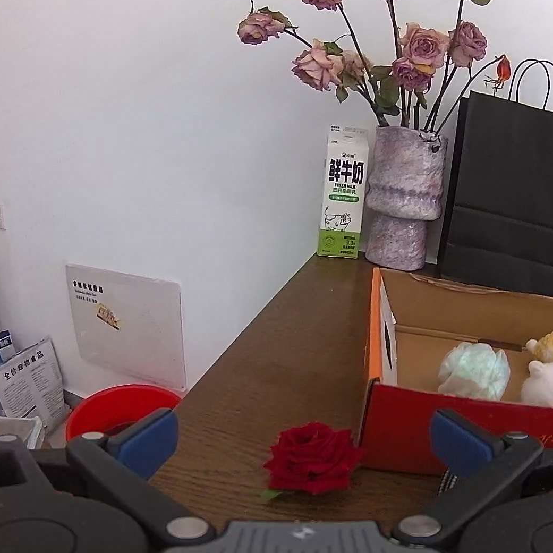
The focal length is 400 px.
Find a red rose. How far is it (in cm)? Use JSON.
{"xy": [312, 462], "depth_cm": 22.0}
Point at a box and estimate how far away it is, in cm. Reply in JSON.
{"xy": [533, 420], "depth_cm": 20.8}
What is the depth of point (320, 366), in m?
0.375
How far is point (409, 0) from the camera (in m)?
0.556
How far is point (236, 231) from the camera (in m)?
0.845
